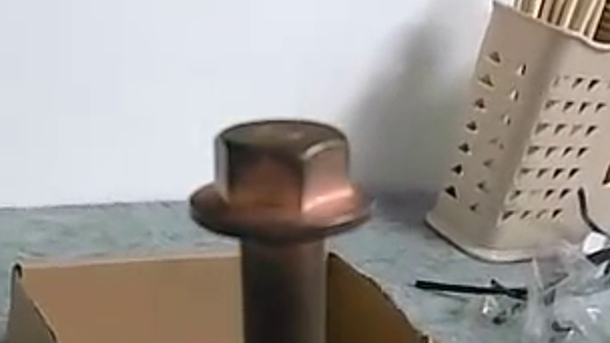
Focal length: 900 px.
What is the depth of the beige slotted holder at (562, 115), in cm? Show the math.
Physical size ≈ 15.3 cm
Edge pixels: (522, 258), (590, 40)
Apparent size = √((590 − 522)² + (258 − 40)²) = 228 px
Depth = focal length × physical size / apparent size = 900 × 15.3 / 228 = 60.4 cm
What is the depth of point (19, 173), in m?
0.511
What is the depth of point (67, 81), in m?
0.503
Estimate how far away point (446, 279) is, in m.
0.574
